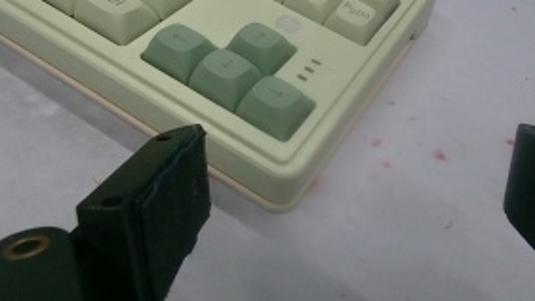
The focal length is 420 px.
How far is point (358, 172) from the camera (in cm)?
15.7
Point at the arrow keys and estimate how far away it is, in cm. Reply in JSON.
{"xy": [233, 73], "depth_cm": 13.1}
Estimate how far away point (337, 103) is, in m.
0.143
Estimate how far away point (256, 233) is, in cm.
13.2
